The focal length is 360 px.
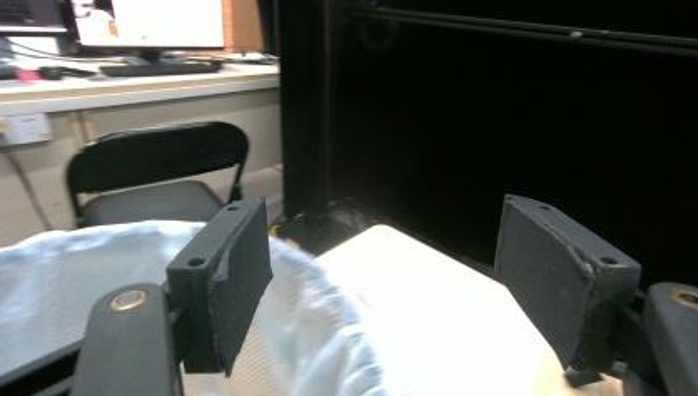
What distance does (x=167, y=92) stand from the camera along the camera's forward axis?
1.385 m

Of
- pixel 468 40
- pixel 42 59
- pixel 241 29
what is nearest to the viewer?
pixel 468 40

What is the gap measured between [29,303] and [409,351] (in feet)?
1.357

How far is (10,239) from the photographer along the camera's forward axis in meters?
1.119

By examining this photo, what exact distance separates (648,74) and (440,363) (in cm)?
100.7

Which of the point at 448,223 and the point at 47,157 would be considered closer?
the point at 47,157

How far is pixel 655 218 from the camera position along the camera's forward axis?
1.054m

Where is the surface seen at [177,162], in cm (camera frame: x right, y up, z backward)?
(-45.6, 9.3, -96.3)

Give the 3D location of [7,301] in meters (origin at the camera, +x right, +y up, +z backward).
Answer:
(-0.184, -0.056, -0.194)

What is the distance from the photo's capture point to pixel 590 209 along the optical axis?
1162mm

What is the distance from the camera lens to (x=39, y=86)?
3.692ft

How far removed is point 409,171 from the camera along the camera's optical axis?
1.589m

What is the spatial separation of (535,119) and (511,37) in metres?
0.275

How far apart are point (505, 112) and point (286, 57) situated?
0.821 metres

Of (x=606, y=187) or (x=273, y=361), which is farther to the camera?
(x=606, y=187)

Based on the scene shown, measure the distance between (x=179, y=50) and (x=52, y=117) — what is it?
0.699 meters

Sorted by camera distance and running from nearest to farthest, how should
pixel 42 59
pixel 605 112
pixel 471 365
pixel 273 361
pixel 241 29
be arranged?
pixel 273 361, pixel 471 365, pixel 605 112, pixel 42 59, pixel 241 29

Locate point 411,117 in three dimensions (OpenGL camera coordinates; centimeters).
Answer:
(26.0, 33.3, -150.4)

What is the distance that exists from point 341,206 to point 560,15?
125.1cm

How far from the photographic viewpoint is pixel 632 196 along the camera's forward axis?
107.7cm

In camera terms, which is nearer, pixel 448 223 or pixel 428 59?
pixel 428 59

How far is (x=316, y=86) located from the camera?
1.524m

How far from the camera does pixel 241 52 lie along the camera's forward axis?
217.0cm
